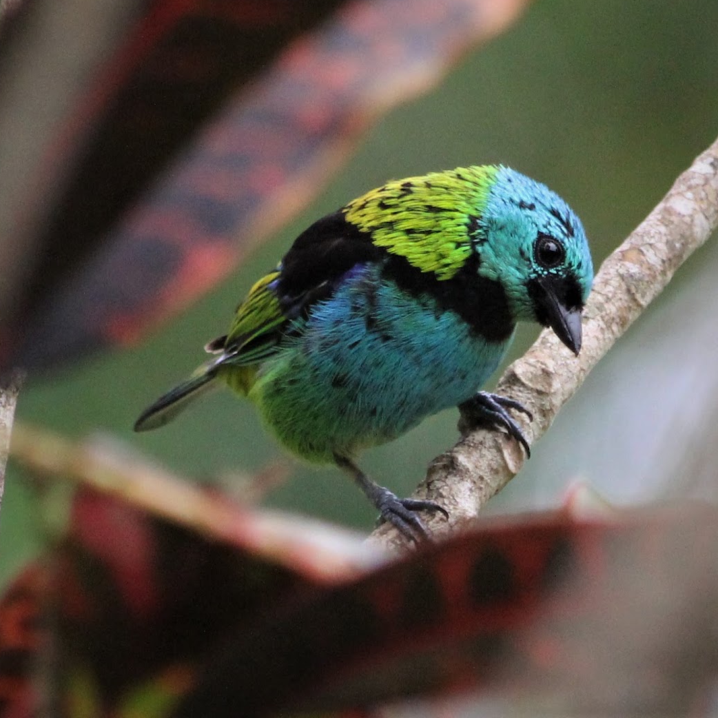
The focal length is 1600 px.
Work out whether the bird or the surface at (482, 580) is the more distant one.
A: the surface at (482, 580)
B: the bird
B
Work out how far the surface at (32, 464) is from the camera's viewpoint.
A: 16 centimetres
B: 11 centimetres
A
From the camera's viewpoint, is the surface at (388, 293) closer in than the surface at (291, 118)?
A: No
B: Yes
A
